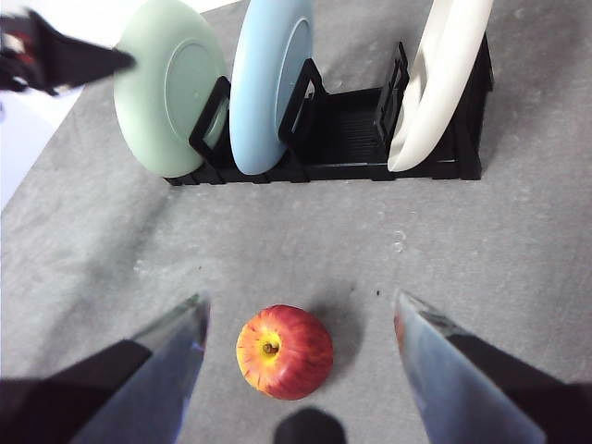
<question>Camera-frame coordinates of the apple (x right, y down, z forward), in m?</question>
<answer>(-0.014, 0.092, 0.307)</answer>
